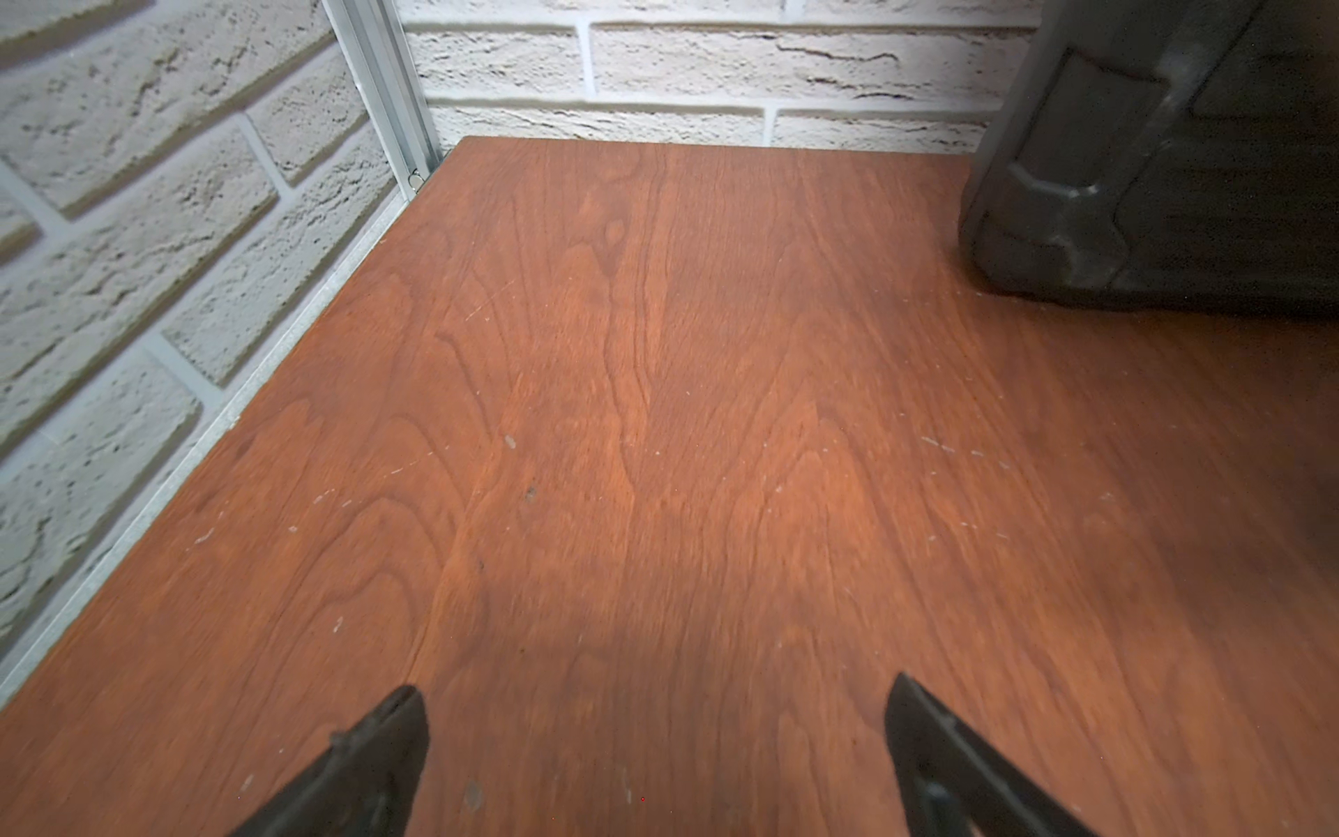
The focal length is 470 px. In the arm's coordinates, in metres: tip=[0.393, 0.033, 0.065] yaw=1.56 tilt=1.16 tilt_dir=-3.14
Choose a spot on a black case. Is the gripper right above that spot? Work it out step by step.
Black case: pixel (1155, 181)
Where the gripper would land: (666, 742)
Error right in the picture ≈ 0.189 m
Error up in the picture ≈ 0.159 m
Picture right, in the arm's axes = (cos(yaw), sin(yaw)) = (cos(1.56), sin(1.56)) = (0.011, 1.000)
Picture up, in the arm's axes = (-sin(yaw), cos(yaw)) = (-1.000, 0.011)
Move = error right * picture right + error up * picture up = 0.189 * (0.011, 1.000) + 0.159 * (-1.000, 0.011) = (-0.157, 0.191) m
Goal = tip + move = (0.393, 0.033) + (-0.157, 0.191) = (0.236, 0.224) m
Distance to move = sqrt((-0.157)^2 + 0.191^2) = 0.247 m
Lined up (within 0.02 m)? 0.247 >= 0.02, so no
